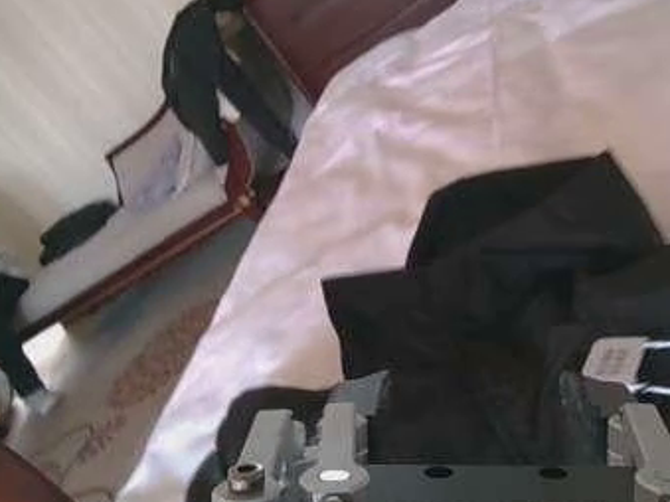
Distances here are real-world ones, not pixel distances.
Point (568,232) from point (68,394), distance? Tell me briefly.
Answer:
About 331 cm.
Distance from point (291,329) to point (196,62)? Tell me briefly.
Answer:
Roughly 232 cm in a straight line.
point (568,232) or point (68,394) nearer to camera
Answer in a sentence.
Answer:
Point (568,232) is closest.
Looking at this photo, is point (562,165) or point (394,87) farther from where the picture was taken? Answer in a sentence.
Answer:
It's point (394,87).
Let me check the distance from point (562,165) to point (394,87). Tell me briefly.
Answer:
Looks like 86 cm.
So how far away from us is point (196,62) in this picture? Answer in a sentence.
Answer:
It's roughly 289 cm from the lens.
